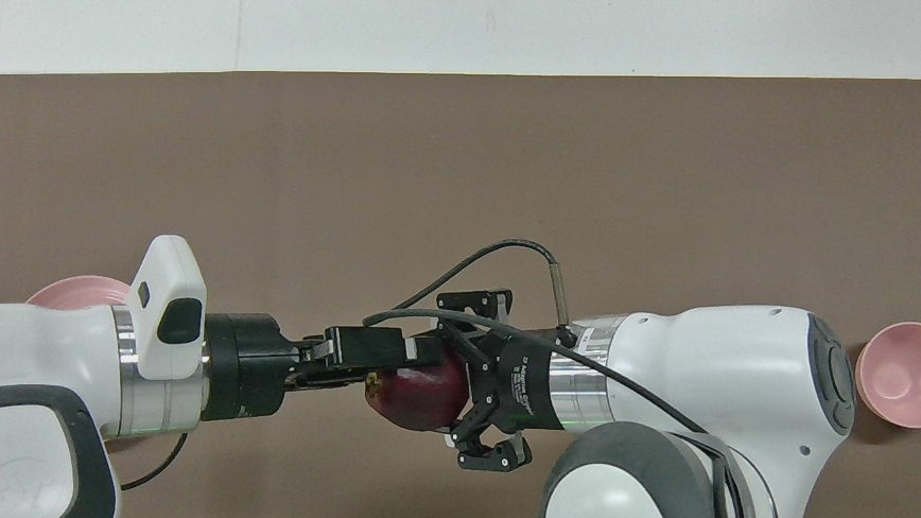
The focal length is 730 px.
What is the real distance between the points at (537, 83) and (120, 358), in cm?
65.1
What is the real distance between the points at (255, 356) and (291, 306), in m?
0.41
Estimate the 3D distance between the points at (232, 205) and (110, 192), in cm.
15.3
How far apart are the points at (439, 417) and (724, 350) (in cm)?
26.3
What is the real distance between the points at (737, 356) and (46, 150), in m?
0.93
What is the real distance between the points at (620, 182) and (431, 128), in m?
0.25
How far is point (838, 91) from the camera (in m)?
0.93
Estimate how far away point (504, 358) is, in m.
0.53
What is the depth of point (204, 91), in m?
0.93
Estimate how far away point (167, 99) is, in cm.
92.5
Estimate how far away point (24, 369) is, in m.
0.42
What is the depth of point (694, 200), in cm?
91.5
